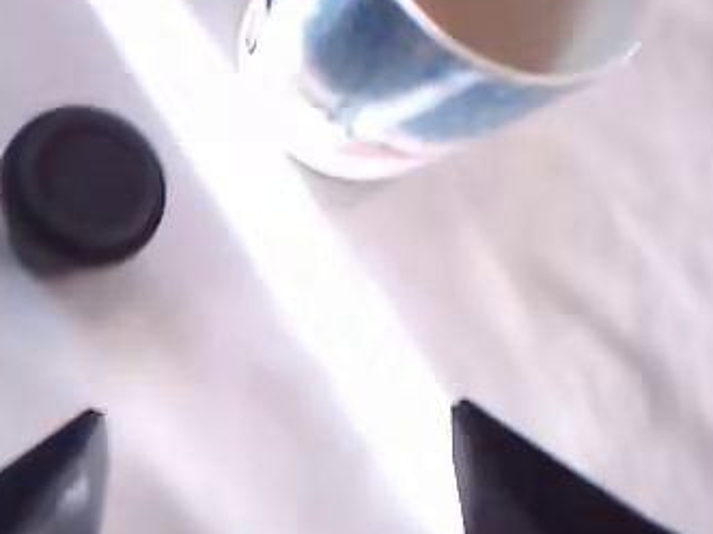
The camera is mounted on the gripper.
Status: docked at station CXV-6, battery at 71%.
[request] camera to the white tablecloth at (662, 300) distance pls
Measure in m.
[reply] around 0.323 meters
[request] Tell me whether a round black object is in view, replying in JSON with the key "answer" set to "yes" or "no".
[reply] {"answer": "yes"}
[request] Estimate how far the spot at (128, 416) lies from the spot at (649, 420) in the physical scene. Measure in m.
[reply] around 0.160 meters
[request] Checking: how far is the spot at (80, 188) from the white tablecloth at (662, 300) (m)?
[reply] around 0.195 meters
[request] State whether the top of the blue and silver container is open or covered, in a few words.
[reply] It is open
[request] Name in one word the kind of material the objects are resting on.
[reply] Cloth
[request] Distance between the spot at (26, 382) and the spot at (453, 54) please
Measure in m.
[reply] around 0.124 meters
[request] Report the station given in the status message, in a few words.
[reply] Station CXV-6
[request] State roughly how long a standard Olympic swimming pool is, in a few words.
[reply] 50 metres
